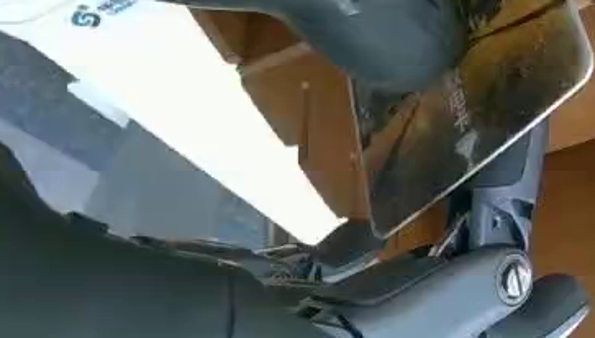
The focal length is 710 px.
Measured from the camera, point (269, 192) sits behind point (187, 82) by 80 mm.
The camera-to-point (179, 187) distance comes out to 1439 mm.
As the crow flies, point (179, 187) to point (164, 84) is 1121 mm.
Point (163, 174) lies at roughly 1407 mm from the camera.
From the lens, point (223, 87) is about 332 mm away.
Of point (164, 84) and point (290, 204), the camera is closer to point (164, 84).
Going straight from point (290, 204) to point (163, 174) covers 1012 mm.
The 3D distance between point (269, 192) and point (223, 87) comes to 95 mm.
